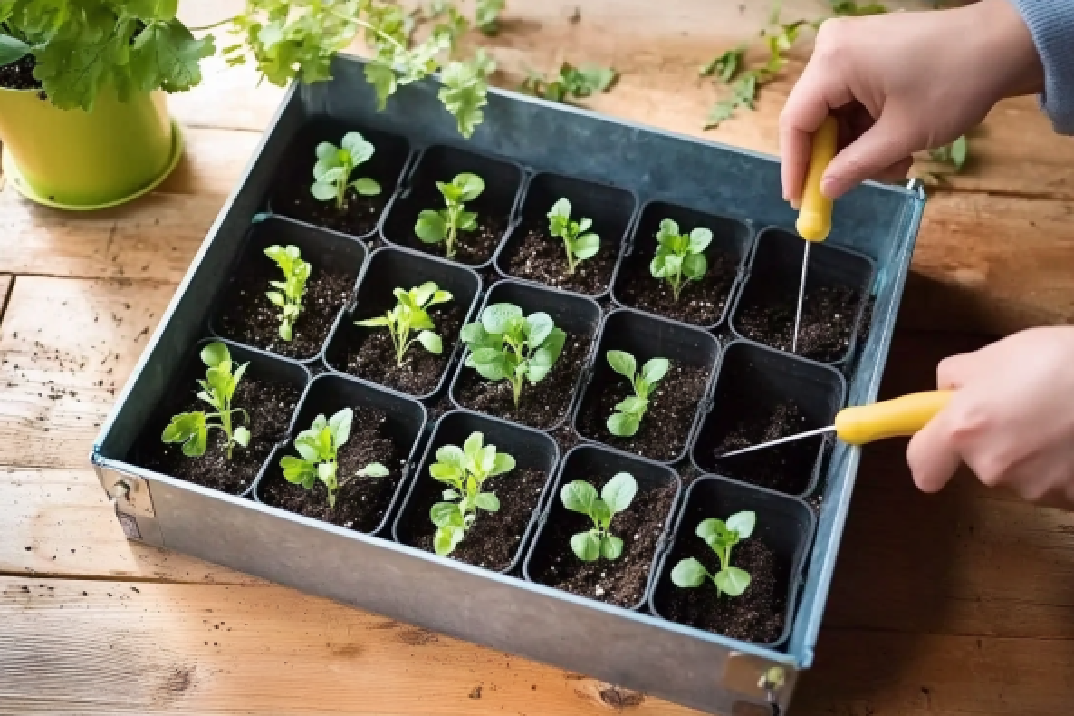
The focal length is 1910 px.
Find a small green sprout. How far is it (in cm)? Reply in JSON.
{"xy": [464, 488], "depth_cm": 104.0}
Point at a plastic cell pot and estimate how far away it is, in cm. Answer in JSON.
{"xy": [187, 396], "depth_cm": 109.1}
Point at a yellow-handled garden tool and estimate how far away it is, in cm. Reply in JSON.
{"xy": [815, 205], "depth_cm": 103.3}
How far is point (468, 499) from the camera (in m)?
1.022
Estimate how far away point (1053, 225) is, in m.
1.202
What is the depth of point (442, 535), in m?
1.011
